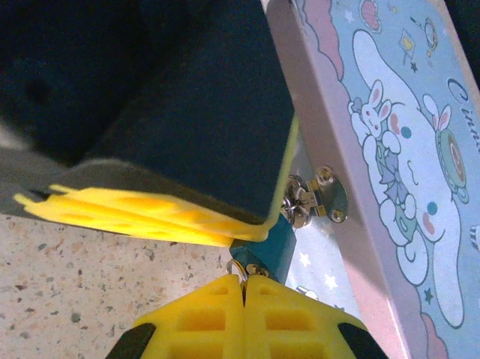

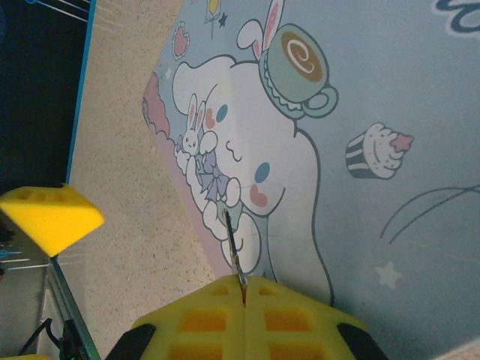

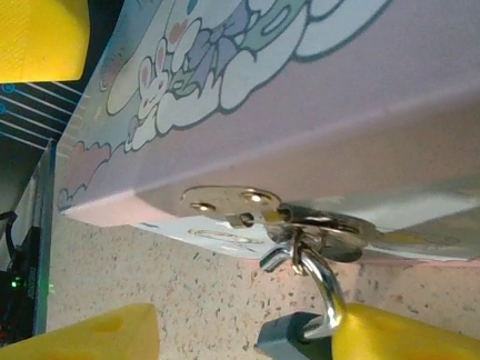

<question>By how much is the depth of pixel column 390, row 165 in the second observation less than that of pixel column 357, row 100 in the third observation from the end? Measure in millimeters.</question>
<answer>42 millimetres</answer>
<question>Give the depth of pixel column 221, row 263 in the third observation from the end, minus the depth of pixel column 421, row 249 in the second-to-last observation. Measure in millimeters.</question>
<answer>86 millimetres</answer>
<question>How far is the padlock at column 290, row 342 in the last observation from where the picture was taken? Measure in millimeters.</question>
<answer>95 millimetres</answer>
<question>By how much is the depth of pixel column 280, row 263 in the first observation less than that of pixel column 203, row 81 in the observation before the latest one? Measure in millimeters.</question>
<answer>34 millimetres</answer>
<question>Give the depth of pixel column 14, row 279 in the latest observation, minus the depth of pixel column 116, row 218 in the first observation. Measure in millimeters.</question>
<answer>370 millimetres</answer>
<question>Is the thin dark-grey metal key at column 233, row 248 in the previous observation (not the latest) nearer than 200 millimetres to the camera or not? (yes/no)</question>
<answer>yes</answer>
